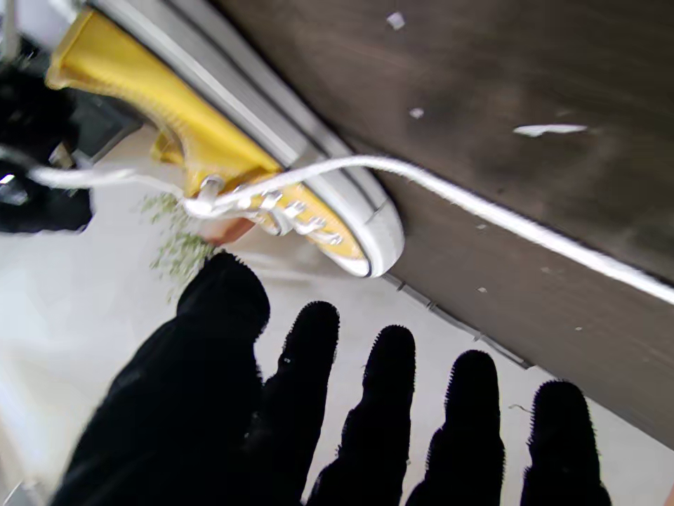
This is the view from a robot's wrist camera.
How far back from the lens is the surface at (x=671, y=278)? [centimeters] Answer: 14.1 centimeters
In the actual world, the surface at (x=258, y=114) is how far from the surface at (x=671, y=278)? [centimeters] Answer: 18.1 centimeters
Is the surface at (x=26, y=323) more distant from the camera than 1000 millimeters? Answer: no
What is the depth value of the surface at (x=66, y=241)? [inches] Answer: 26.1 inches
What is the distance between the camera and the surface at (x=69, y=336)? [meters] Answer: 0.586 meters
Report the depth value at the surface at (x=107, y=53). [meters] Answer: 0.151 meters
